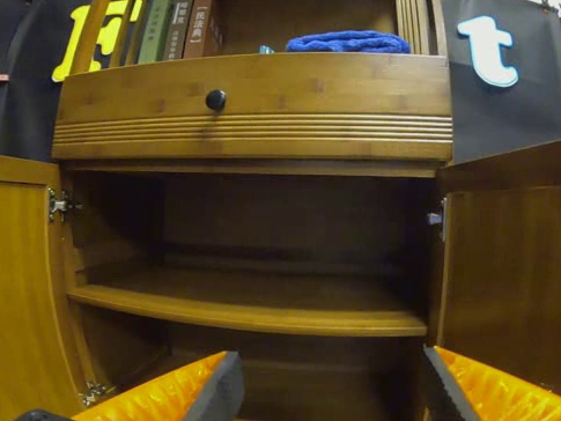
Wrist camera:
How far does the surface at (x=65, y=177) lie from the point of view of this shot?
Approximately 475 millimetres

How far away from the viewer does the surface at (x=27, y=141) sit?
Approximately 835 millimetres

Say which is nearer to the lens: the surface at (x=228, y=125) or the surface at (x=485, y=348).
The surface at (x=485, y=348)

